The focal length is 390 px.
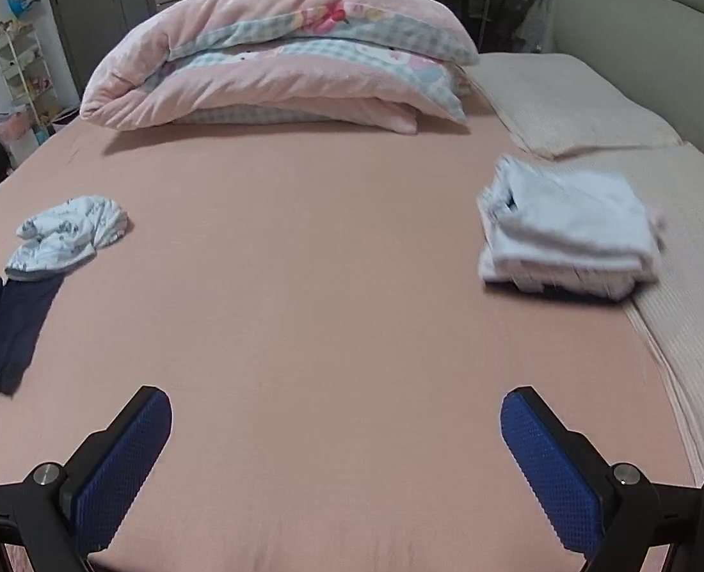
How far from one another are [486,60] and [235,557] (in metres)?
1.30

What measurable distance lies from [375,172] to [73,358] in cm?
57.9

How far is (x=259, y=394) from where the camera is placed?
40.7 centimetres

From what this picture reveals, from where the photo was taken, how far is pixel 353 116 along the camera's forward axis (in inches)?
31.32

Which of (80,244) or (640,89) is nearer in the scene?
(80,244)

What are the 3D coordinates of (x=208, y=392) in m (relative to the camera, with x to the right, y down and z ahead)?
(-0.159, 0.120, 0.409)

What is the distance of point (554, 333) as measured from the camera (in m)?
0.43

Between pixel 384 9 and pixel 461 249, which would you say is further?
pixel 384 9

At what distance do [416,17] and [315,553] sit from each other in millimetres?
883

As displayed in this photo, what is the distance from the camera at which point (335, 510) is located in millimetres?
319

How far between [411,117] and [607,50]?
702mm

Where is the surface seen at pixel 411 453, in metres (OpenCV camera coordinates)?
(0.057, 0.161, 0.352)

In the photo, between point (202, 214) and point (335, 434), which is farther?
point (202, 214)

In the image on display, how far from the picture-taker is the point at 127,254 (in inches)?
22.99

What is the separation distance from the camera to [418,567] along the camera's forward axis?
275mm

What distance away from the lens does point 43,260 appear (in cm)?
52.8

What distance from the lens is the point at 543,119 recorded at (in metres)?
0.73
